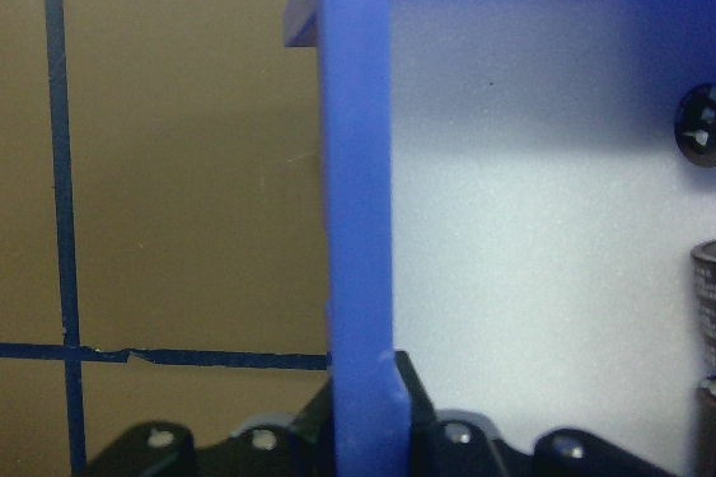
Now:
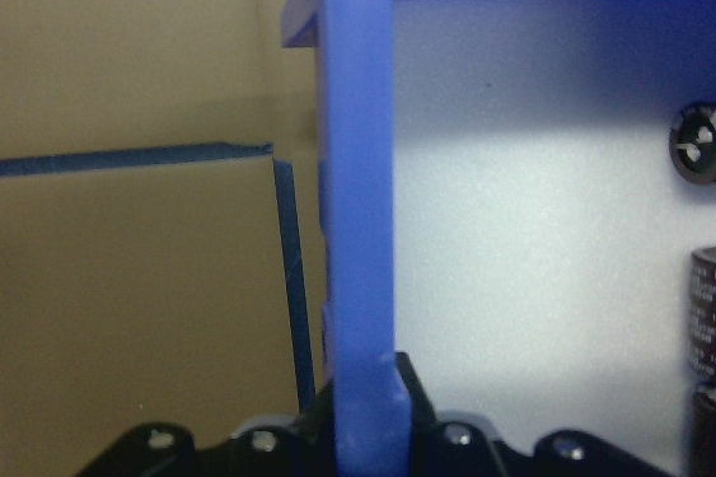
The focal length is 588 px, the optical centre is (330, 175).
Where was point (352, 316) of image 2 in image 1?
moved
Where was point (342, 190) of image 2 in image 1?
moved
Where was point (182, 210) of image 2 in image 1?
out of view
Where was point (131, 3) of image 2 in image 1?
out of view
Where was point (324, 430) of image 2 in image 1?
on the gripper
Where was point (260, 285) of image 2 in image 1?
[23, 81]
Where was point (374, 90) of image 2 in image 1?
moved
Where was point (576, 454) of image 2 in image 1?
on the gripper
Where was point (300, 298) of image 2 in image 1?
[61, 99]
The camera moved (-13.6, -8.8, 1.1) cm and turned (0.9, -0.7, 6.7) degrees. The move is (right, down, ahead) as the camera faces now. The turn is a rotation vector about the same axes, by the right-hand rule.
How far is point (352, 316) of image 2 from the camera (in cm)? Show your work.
Match in image 1: it moved, so can't triangulate
Estimated depth ≈ 10.4 cm
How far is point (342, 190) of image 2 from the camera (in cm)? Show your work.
Match in image 1: it moved, so can't triangulate
Estimated depth ≈ 10.0 cm
